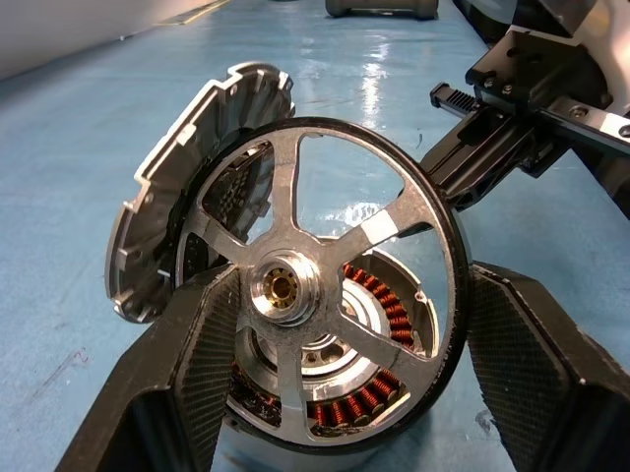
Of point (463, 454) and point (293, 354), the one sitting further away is point (463, 454).
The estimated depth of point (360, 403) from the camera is one hundred eight millimetres.
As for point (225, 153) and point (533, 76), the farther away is point (533, 76).
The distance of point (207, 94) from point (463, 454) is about one hundred forty-two millimetres.
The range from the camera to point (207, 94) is ninety-seven millimetres.
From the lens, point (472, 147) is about one hundred seventy-two millimetres away.
